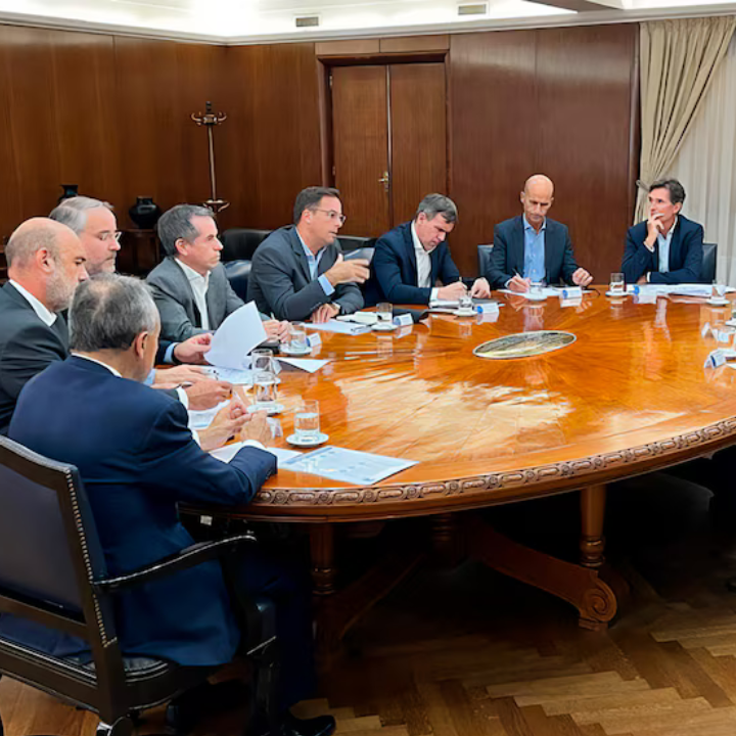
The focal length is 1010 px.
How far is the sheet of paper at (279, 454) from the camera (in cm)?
261.1
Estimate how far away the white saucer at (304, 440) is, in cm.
272.3
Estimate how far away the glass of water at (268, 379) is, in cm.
313.7
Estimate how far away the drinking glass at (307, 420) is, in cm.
274.0
